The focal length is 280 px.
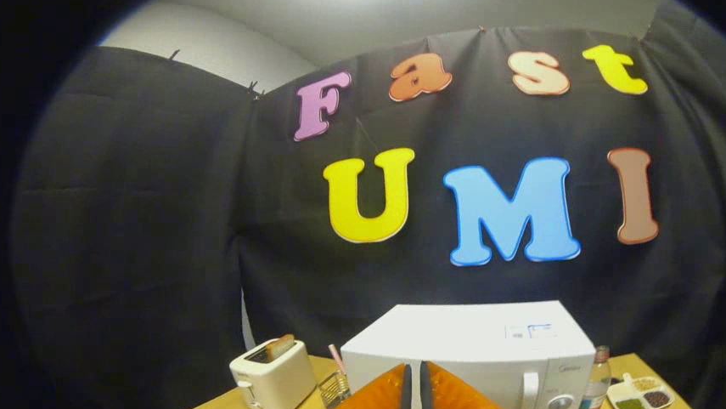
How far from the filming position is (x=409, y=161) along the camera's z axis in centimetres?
80.7

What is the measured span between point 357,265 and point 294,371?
15.81 inches

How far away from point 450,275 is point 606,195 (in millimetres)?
492

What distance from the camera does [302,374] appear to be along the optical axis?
1.838 ft

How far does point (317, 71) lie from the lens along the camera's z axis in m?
1.125

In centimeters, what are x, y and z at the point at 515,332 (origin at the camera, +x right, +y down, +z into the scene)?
(24.4, 23.2, 35.4)

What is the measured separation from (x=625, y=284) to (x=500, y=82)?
29.89 inches

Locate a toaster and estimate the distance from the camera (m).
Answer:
[272,376], 0.464 m

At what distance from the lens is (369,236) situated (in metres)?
0.818

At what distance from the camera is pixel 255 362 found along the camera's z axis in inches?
19.29

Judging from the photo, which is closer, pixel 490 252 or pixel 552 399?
pixel 552 399

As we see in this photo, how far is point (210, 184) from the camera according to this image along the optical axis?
3.308ft

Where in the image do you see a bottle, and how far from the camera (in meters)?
(594, 390), 0.208 meters

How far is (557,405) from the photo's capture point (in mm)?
216

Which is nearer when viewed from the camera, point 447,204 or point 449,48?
point 447,204

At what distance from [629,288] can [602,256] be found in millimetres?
139

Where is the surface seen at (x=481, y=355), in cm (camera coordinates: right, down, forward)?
(15.5, 23.1, 29.8)

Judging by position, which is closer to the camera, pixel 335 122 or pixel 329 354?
pixel 329 354

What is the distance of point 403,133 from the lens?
84.5cm

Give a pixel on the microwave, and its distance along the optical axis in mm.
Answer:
[490, 358], 286 mm
